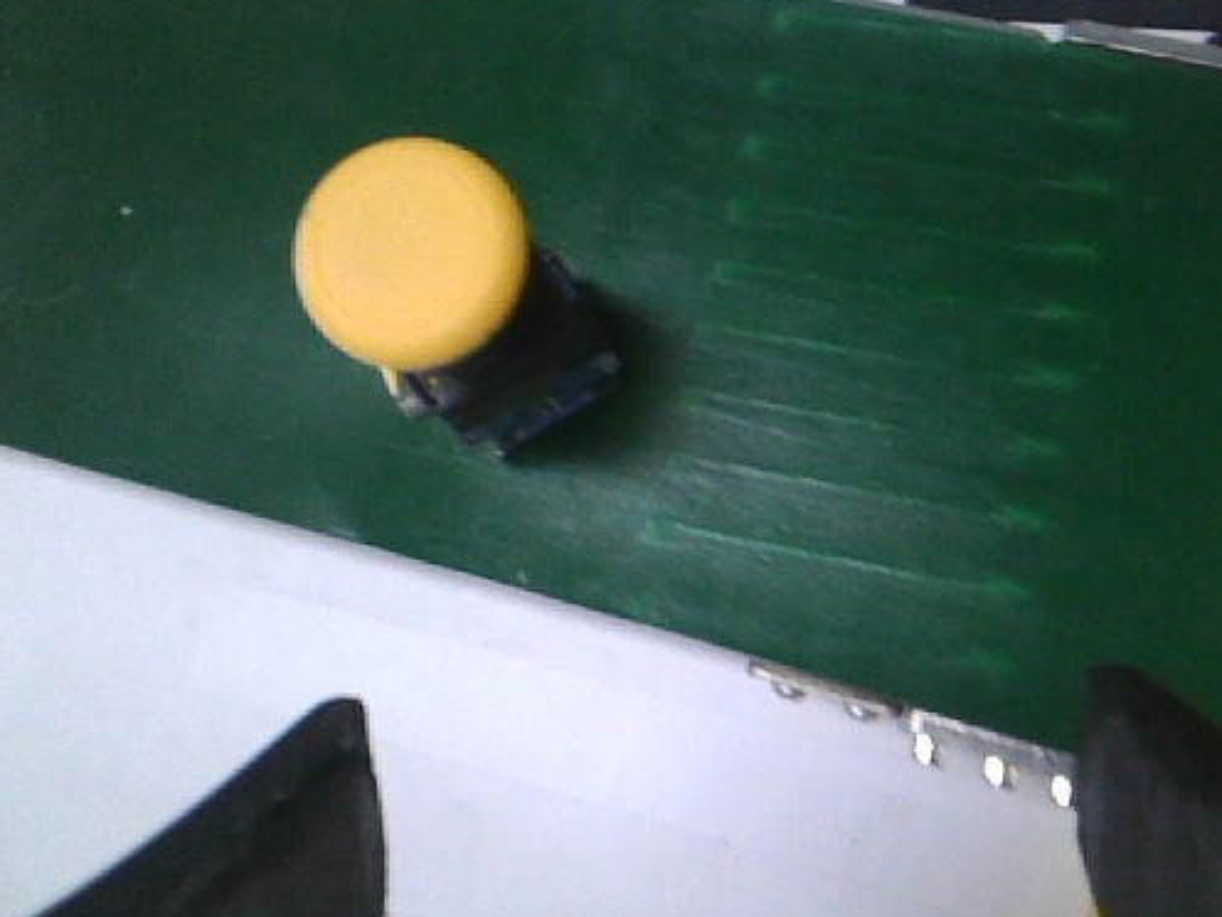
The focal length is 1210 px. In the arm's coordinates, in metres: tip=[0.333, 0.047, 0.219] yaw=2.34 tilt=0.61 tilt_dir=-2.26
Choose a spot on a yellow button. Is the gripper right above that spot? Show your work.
Yellow button: pixel (410, 252)
Where the gripper would land: (808, 766)
Offset right in the image: about -0.062 m
Offset up in the image: about 0.087 m
Image right, in the arm's axes = (cos(yaw), sin(yaw)) = (cos(2.34), sin(2.34)) = (-0.696, 0.718)
Image up, in the arm's axes = (-sin(yaw), cos(yaw)) = (-0.718, -0.696)
Move = offset right * image right + offset up * image up = -0.062 * (-0.696, 0.718) + 0.087 * (-0.718, -0.696) = (-0.019, -0.105) m
New position = tip + move = (0.333, 0.047) + (-0.019, -0.105) = (0.314, -0.058) m
Length of the move = sqrt((-0.019)^2 + (-0.105)^2) = 0.107 m
Lined up (within 0.02 m)? 0.107 >= 0.02, so no
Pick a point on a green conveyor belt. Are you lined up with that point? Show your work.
Green conveyor belt: pixel (996, 321)
Where the gripper would land: (808, 766)
Offset right in the image: about 0.045 m
Offset up in the image: about 0.091 m
Image right, in the arm's axes = (cos(yaw), sin(yaw)) = (cos(2.34), sin(2.34)) = (-0.696, 0.718)
Image up, in the arm's axes = (-sin(yaw), cos(yaw)) = (-0.718, -0.696)
Move = offset right * image right + offset up * image up = 0.045 * (-0.696, 0.718) + 0.091 * (-0.718, -0.696) = (-0.097, -0.031) m
New position = tip + move = (0.333, 0.047) + (-0.097, -0.031) = (0.236, 0.016) m
Length of the move = sqrt((-0.097)^2 + (-0.031)^2) = 0.102 m
Lined up (within 0.02 m)? 0.102 >= 0.02, so no
